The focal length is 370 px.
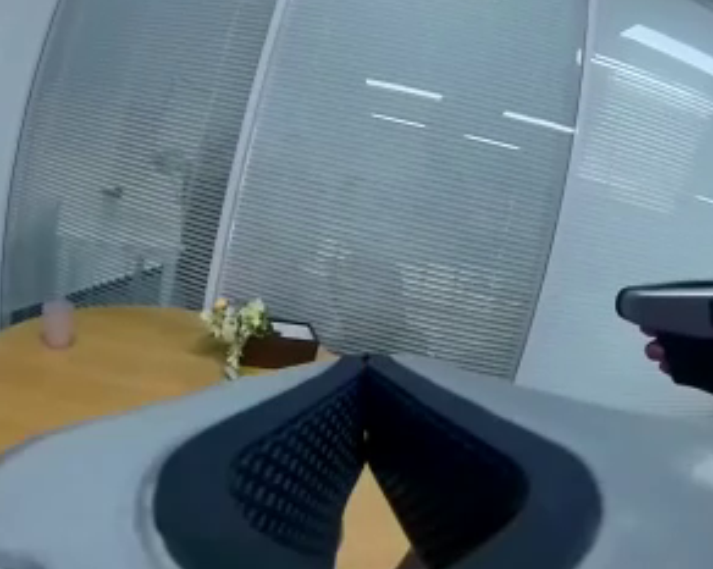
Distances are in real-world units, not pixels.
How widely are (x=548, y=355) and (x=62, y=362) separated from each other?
1.447 meters

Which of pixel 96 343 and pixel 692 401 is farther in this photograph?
pixel 692 401

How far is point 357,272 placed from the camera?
4.082ft

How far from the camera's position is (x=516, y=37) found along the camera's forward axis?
3.267 feet

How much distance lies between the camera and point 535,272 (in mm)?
1200

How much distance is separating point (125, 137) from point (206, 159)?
372 millimetres

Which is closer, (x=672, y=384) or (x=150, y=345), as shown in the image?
(x=150, y=345)

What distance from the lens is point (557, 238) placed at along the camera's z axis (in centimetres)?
116.5

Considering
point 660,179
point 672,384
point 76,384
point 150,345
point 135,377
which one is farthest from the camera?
point 672,384

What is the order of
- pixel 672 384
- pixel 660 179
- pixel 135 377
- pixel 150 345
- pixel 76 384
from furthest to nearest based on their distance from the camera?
pixel 672 384, pixel 660 179, pixel 150 345, pixel 135 377, pixel 76 384

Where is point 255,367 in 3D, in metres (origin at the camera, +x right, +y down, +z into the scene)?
(-0.264, 0.223, 0.983)

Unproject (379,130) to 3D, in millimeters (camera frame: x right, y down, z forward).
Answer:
(74, -498, 1119)

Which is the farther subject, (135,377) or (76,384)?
(135,377)

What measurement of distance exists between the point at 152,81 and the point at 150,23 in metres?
0.253

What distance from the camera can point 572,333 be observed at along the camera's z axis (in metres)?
1.247

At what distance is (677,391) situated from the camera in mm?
1290

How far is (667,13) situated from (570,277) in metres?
1.155

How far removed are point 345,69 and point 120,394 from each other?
1.113 m

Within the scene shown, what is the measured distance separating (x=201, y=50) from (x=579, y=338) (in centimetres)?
174.9

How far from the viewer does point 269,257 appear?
125.6 centimetres

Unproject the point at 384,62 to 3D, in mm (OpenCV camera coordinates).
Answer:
(89, -729, 1058)

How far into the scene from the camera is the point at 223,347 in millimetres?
1065

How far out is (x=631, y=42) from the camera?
3.130 feet
